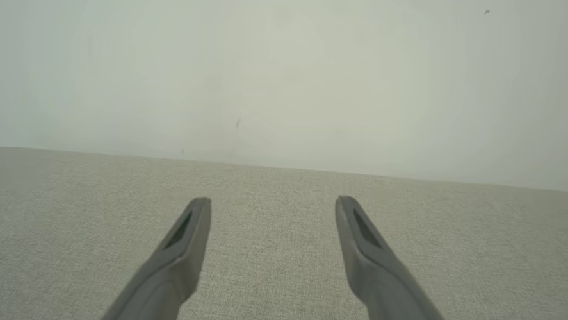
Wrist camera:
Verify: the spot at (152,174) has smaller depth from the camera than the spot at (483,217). no
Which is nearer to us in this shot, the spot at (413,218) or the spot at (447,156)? the spot at (413,218)
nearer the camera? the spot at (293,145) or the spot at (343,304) the spot at (343,304)
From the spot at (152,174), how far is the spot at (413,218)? 30.6 cm
